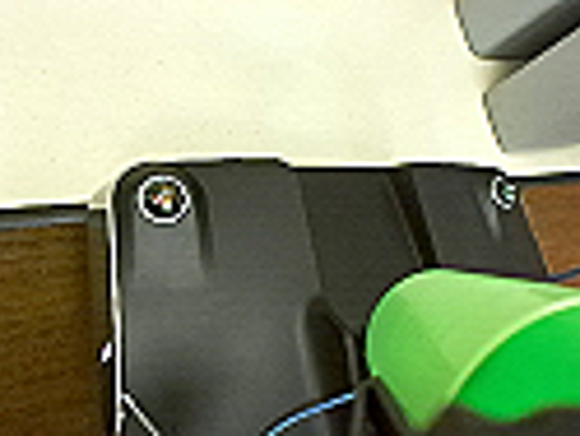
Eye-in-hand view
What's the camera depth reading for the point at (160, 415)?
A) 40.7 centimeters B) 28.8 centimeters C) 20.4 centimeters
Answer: A) 40.7 centimeters
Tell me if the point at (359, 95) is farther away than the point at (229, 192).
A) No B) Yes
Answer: B) Yes
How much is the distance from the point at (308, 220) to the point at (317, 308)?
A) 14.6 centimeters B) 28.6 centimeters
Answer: A) 14.6 centimeters
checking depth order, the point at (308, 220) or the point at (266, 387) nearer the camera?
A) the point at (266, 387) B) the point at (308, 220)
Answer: A) the point at (266, 387)
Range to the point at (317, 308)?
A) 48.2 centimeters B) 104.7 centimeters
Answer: A) 48.2 centimeters
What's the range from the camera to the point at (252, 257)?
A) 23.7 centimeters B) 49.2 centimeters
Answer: B) 49.2 centimeters
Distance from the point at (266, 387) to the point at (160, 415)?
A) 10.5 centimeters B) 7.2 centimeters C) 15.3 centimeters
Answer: A) 10.5 centimeters
